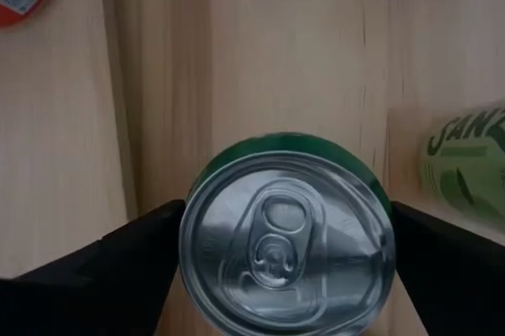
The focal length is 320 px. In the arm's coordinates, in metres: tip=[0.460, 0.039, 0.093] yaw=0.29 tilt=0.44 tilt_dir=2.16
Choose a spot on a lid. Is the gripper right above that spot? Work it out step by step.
Lid: at (288, 236)
Going straight down, the gripper lands at: (287, 217)
Gap right in the picture ~ 0.001 m
Gap up in the picture ~ -0.002 m
Picture right, in the arm's axes = (cos(yaw), sin(yaw)) = (cos(0.29), sin(0.29)) = (0.958, 0.286)
Picture up, in the arm's axes = (-sin(yaw), cos(yaw)) = (-0.286, 0.958)
Move = gap right * picture right + gap up * picture up = 0.001 * (0.958, 0.286) + (-0.002) * (-0.286, 0.958) = (0.002, -0.002) m
Goal = tip + move = (0.460, 0.039) + (0.002, -0.002) = (0.462, 0.037) m
Distance to move = sqrt(0.002**2 + (-0.002)**2) = 0.003 m
Lined up (within 0.02 m)? 0.003 < 0.02, so yes
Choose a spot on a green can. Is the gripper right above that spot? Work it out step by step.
Green can: at (495, 164)
Going straight down, the gripper lands at: (287, 217)
Gap right in the picture ~ 0.076 m
Gap up in the picture ~ 0.018 m
Picture right, in the arm's axes = (cos(yaw), sin(yaw)) = (cos(0.29), sin(0.29)) = (0.958, 0.286)
Picture up, in the arm's axes = (-sin(yaw), cos(yaw)) = (-0.286, 0.958)
Move = gap right * picture right + gap up * picture up = 0.076 * (0.958, 0.286) + 0.018 * (-0.286, 0.958) = (0.068, 0.039) m
Goal = tip + move = (0.460, 0.039) + (0.068, 0.039) = (0.528, 0.078) m
Distance to move = sqrt(0.068**2 + 0.039**2) = 0.078 m
Lined up (within 0.02 m)? 0.078 >= 0.02, so no
